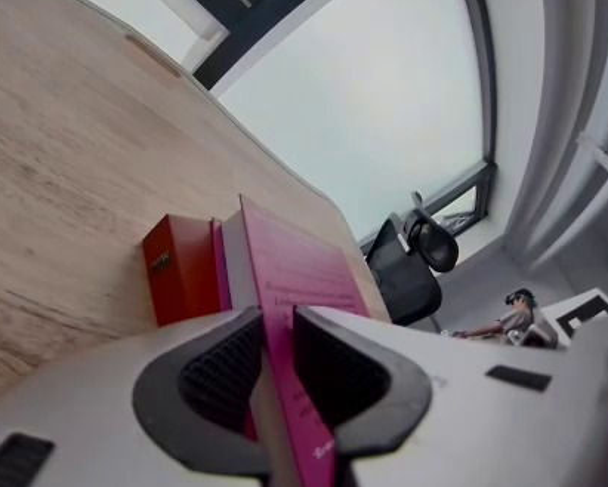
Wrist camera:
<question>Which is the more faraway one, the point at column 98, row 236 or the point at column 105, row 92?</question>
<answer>point at column 105, row 92</answer>
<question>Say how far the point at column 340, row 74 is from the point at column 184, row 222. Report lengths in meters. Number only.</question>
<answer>0.894</answer>
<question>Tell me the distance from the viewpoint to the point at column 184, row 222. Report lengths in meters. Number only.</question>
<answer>0.121</answer>
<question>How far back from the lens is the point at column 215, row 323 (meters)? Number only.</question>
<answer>0.093</answer>
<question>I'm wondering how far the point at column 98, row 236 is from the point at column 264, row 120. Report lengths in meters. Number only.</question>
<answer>0.842</answer>
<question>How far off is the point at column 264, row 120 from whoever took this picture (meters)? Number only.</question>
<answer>0.787</answer>
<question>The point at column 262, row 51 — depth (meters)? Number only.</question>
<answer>0.558</answer>
